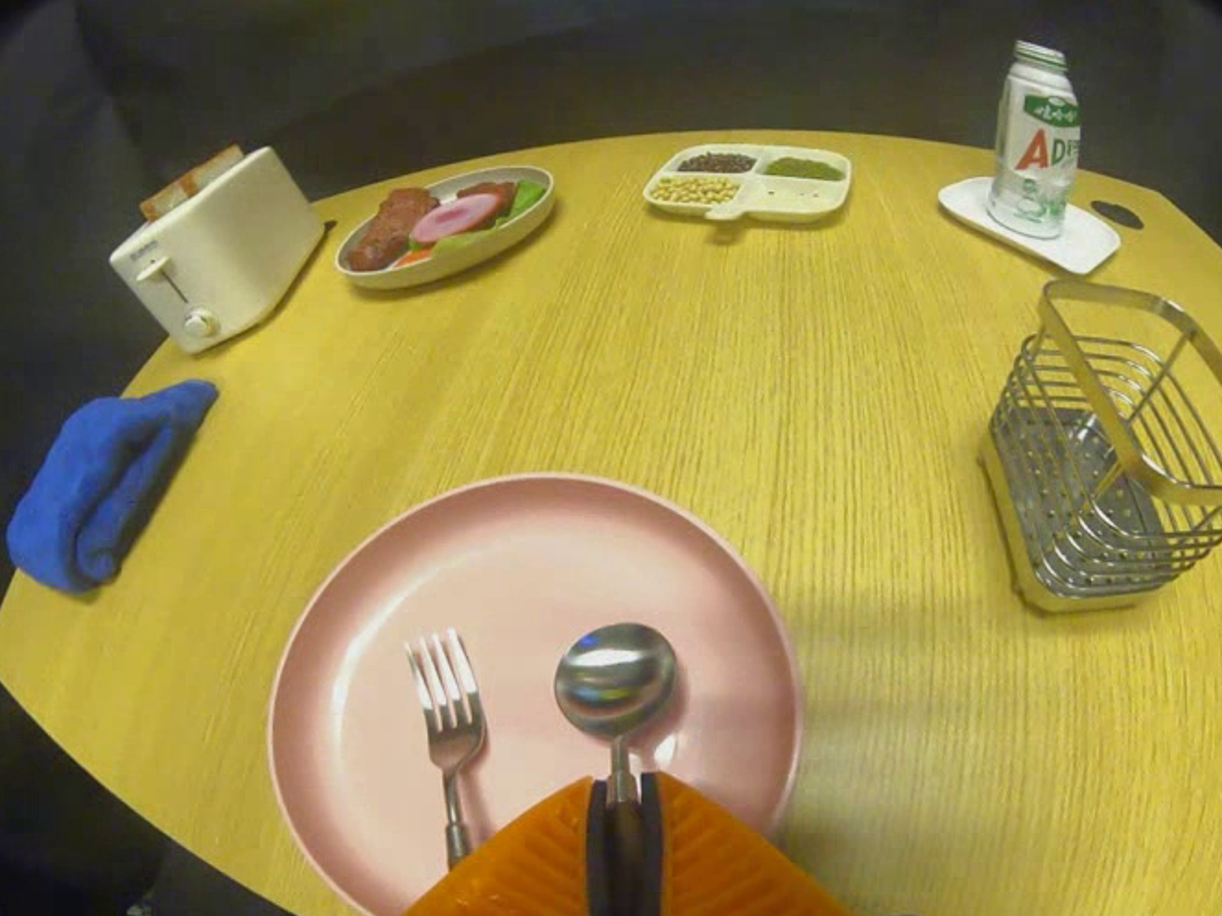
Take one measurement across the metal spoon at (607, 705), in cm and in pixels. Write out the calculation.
True span ~ 2.9 cm
Edges: (555, 688), (649, 720)
Span in pixels = sqrt((649 - 555)**2 + (720 - 688)**2) = 99 px
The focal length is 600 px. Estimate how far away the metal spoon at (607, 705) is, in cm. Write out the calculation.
Depth = focal length * true span / span in pixels = 600 * 2.9 / 99 = 17.6 cm
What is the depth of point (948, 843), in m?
0.145
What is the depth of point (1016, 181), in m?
0.278
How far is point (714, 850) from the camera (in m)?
0.104
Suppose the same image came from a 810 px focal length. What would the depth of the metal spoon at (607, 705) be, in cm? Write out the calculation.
Depth = focal length * true span / span in pixels = 810 * 2.9 / 99 = 23.7 cm
